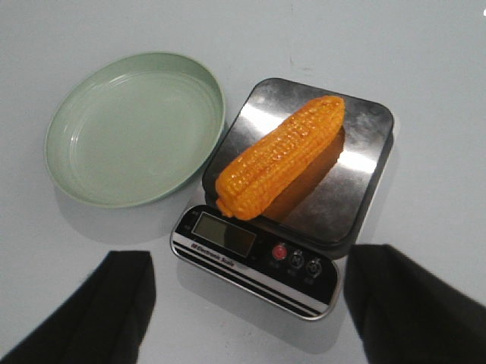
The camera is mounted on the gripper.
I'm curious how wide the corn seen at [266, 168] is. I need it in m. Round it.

Around 0.04 meters across.

